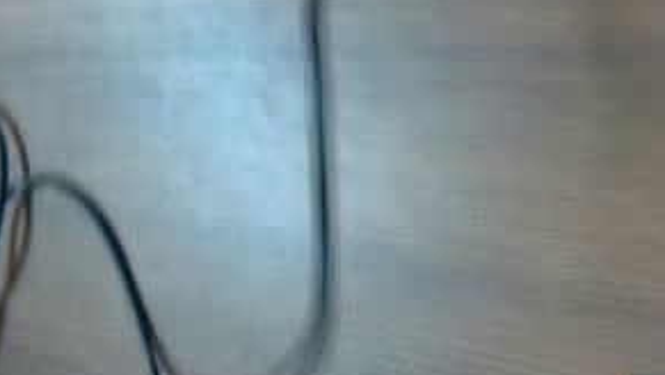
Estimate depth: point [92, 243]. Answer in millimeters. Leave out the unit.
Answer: 275
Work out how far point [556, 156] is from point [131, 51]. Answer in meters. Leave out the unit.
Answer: 0.158
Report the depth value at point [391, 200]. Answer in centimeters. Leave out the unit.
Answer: 21.9
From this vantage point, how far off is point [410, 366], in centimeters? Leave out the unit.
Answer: 21.4
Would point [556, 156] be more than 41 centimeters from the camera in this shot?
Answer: no
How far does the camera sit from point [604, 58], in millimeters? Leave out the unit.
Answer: 193
